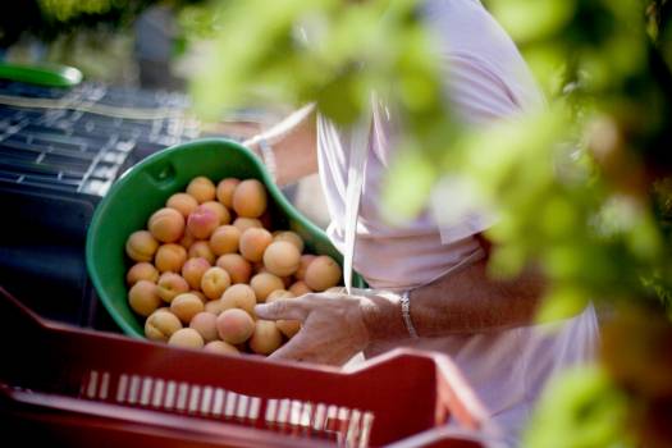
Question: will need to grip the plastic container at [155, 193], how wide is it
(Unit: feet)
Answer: It's about 0.9 feet across.

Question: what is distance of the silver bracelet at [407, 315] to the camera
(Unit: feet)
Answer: It's 4.8 feet away.

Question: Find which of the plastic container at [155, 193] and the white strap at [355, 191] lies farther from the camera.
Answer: The plastic container is more distant.

